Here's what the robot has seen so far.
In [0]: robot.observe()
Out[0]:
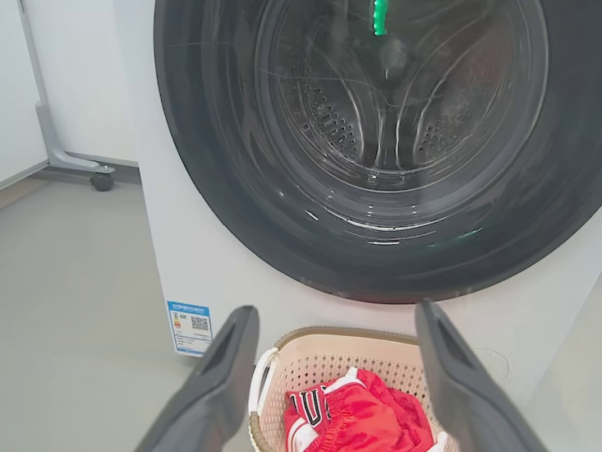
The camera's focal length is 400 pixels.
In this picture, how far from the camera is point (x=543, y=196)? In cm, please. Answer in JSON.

{"estimate_cm": 40.8}

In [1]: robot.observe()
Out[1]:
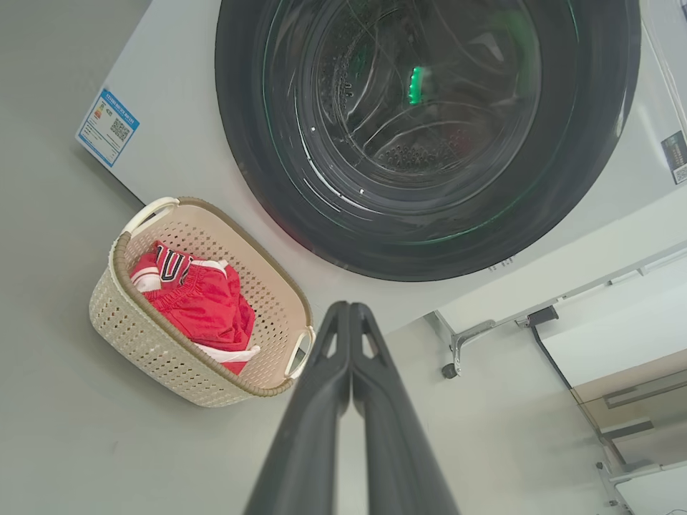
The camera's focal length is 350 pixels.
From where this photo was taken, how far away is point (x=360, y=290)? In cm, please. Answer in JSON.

{"estimate_cm": 58.1}

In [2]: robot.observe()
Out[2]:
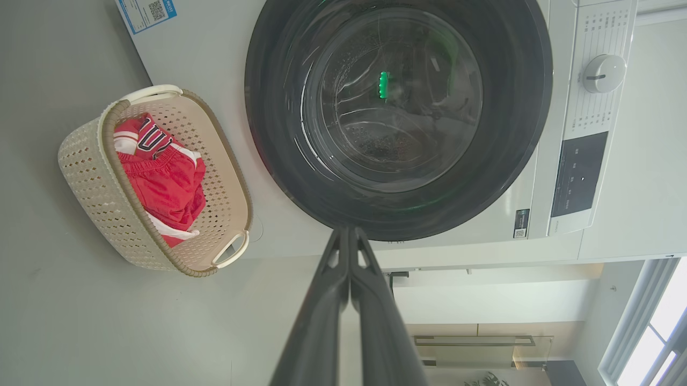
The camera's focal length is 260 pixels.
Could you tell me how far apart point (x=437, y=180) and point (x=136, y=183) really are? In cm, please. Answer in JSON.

{"estimate_cm": 48.0}

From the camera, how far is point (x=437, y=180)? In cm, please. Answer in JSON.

{"estimate_cm": 47.9}

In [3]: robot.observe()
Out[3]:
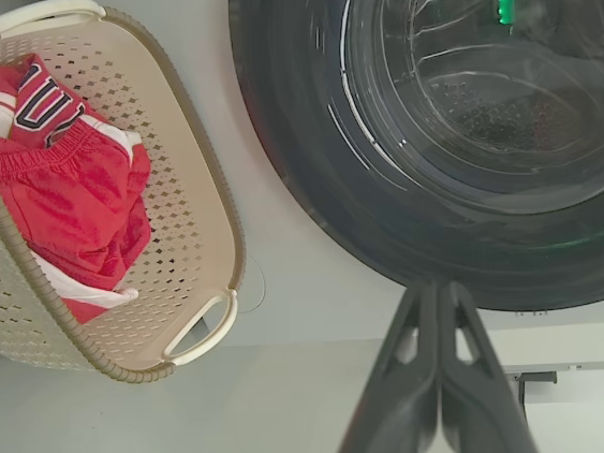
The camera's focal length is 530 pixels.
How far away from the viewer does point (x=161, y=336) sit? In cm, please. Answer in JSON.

{"estimate_cm": 49.0}

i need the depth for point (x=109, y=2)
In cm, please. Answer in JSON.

{"estimate_cm": 50.8}

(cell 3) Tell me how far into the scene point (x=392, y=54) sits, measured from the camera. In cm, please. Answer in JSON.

{"estimate_cm": 46.4}

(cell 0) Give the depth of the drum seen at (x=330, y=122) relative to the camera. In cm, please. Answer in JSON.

{"estimate_cm": 49.8}

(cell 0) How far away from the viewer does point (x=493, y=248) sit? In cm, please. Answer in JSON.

{"estimate_cm": 43.5}

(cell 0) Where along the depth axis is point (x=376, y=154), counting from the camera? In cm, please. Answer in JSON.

{"estimate_cm": 50.2}

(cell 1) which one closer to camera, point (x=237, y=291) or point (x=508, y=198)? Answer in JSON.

{"estimate": "point (x=508, y=198)"}

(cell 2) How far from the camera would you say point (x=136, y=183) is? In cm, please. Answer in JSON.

{"estimate_cm": 36.5}

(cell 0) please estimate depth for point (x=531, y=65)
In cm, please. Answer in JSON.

{"estimate_cm": 39.2}

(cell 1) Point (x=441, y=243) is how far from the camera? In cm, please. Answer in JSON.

{"estimate_cm": 48.1}

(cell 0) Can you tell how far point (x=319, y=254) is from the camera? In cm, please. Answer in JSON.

{"estimate_cm": 49.3}

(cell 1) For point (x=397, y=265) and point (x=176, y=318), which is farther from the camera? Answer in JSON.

{"estimate": "point (x=397, y=265)"}

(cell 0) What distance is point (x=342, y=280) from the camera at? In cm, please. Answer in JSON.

{"estimate_cm": 49.1}

